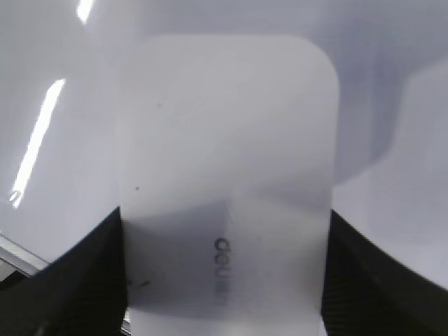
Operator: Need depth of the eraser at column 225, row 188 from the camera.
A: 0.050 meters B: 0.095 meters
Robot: B: 0.095 meters
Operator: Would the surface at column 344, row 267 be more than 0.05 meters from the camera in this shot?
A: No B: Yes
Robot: B: Yes
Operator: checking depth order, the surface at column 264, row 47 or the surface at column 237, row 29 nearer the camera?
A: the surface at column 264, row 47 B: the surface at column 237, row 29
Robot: A: the surface at column 264, row 47
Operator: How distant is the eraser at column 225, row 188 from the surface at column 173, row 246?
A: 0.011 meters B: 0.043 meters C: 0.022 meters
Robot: C: 0.022 meters
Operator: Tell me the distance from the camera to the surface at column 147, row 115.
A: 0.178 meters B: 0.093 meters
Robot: B: 0.093 meters
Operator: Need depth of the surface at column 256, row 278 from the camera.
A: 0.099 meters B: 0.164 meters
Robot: A: 0.099 meters
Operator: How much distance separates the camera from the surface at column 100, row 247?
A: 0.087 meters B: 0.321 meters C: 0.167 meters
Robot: A: 0.087 meters
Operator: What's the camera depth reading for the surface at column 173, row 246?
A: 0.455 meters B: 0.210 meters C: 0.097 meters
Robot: C: 0.097 meters
